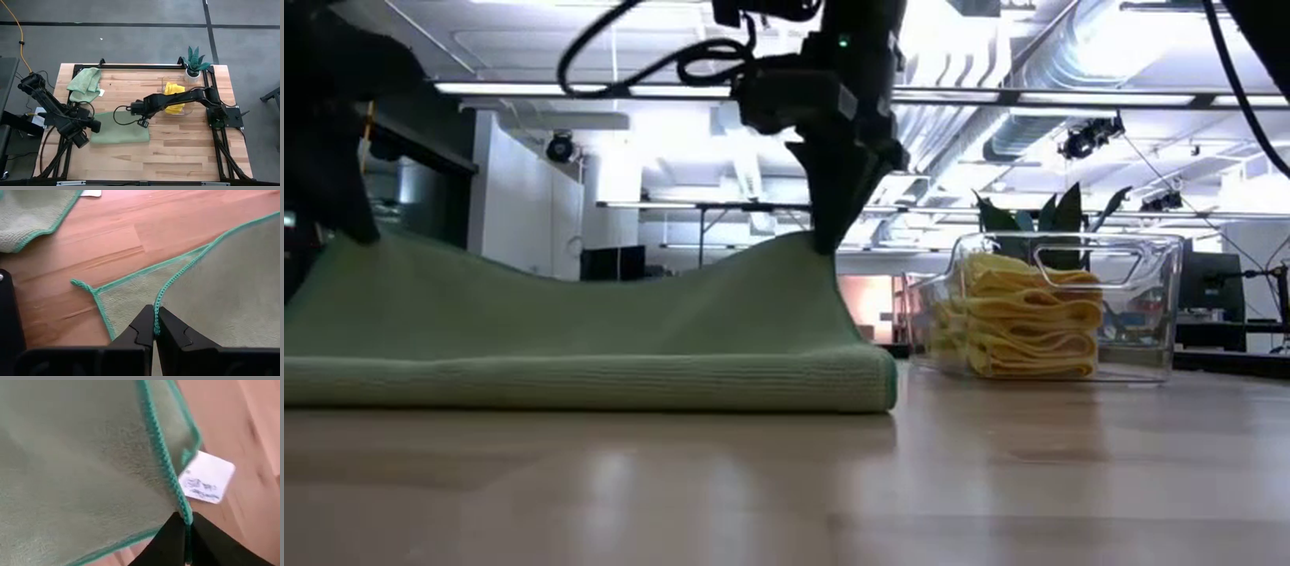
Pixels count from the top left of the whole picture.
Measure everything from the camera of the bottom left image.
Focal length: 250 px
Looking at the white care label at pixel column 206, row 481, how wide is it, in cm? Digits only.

3.7

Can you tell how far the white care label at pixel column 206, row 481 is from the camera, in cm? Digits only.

20.2

